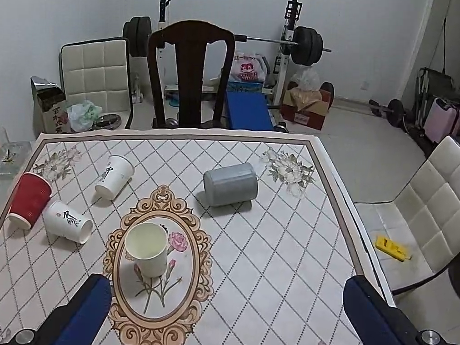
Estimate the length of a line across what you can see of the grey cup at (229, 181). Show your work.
Physical span ~ 7.6 cm
Edges: (227, 167), (234, 203)
Span in pixels = sqrt((234 - 227)**2 + (203 - 167)**2) = 37 px
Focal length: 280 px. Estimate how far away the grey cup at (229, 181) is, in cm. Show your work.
Distance from the camera = focal length * physical span / span in pixels = 280 * 7.6 / 37 = 57.5 cm
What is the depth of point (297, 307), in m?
0.47
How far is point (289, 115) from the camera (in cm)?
225.7
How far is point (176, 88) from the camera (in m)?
2.33
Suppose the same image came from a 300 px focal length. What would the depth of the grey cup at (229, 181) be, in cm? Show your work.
Distance from the camera = focal length * physical span / span in pixels = 300 * 7.6 / 37 = 61.6 cm
